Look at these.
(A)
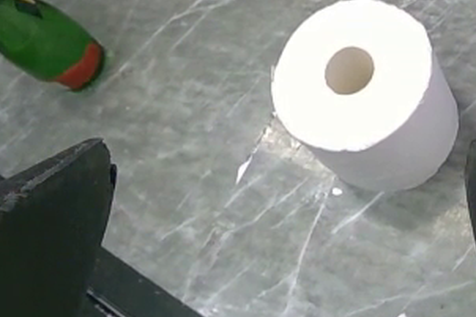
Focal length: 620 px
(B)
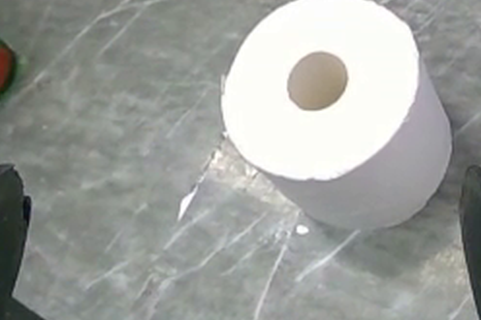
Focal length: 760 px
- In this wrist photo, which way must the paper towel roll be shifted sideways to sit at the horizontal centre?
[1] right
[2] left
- 2
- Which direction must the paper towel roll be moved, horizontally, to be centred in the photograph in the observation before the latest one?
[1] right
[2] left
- 2
